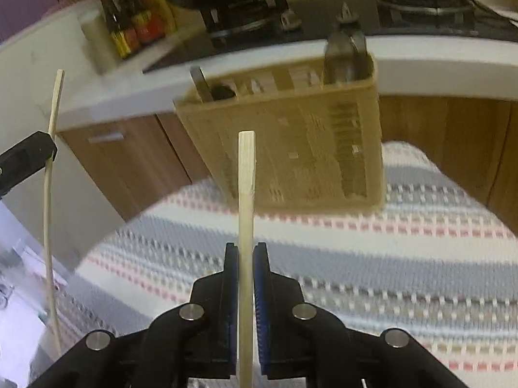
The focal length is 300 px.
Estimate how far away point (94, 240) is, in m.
0.864
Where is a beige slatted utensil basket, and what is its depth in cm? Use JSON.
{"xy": [318, 134], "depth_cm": 24.2}
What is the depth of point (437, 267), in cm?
21.7
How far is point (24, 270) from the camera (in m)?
0.869
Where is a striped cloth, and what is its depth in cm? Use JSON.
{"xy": [431, 266], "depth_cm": 22.0}
